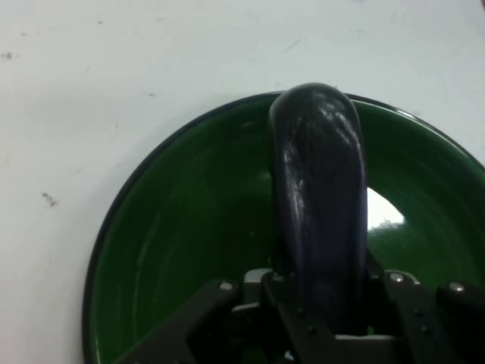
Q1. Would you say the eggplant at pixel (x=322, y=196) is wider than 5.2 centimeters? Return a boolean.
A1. False

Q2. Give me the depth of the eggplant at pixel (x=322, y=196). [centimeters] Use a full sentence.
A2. From the lens, the eggplant at pixel (x=322, y=196) is about 15.8 centimeters away.

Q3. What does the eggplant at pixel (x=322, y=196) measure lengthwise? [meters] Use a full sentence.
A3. Judging from the image, the eggplant at pixel (x=322, y=196) is about 0.084 meters long.

